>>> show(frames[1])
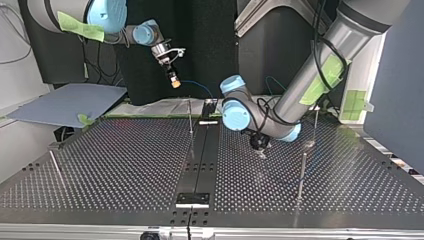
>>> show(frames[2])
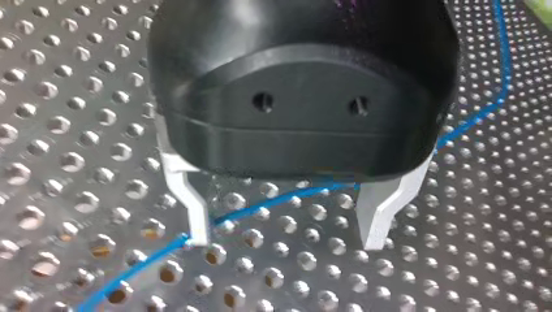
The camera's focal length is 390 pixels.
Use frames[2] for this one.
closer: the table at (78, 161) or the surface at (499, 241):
The table at (78, 161)
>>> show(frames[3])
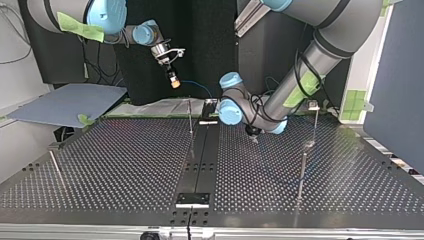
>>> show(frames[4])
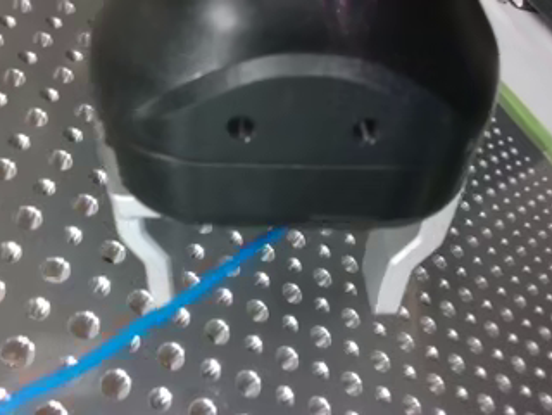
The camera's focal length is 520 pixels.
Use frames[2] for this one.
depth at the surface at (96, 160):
17 centimeters
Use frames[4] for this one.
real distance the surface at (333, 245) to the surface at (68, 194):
11 centimeters
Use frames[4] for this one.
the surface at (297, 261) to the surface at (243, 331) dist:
4 centimeters
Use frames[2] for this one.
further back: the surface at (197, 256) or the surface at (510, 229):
The surface at (510, 229)
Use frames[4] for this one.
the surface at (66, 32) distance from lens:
21 centimeters
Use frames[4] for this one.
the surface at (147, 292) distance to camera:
17 centimeters
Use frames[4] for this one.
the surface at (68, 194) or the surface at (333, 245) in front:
The surface at (68, 194)
